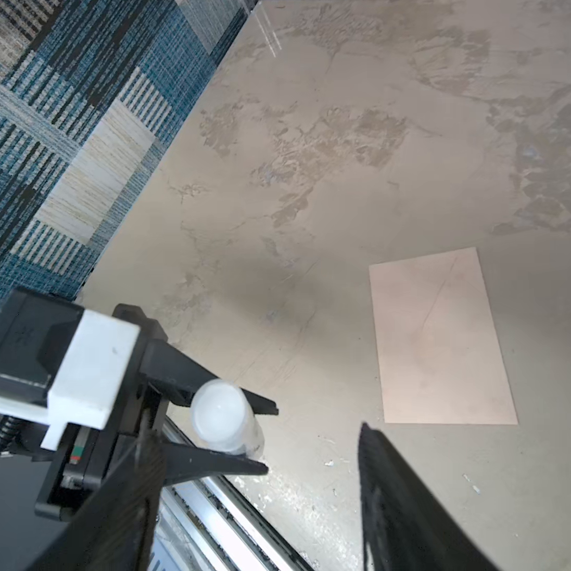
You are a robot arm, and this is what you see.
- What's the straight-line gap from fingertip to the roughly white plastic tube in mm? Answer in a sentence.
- The gap is 70 mm.
